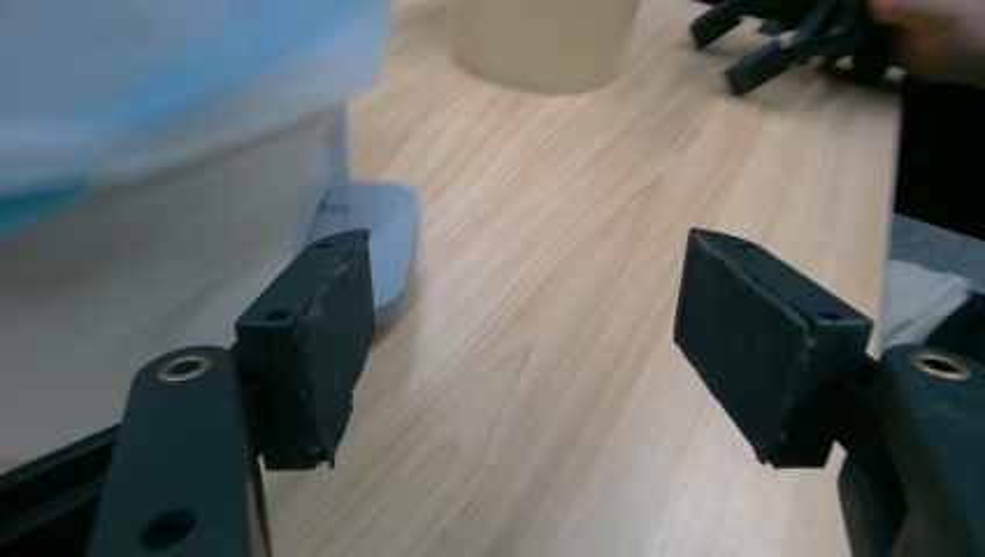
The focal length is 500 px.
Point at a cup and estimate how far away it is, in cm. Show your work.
Pixel: (542, 45)
Edge pixels: (451, 46), (623, 46)
Apparent size = 623 - 451 = 172 px
Physical size ≈ 12.0 cm
Depth = focal length × physical size / apparent size = 500 × 12.0 / 172 = 34.9 cm
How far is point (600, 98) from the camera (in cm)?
36.0
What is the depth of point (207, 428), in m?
0.06
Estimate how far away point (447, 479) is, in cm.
16.3
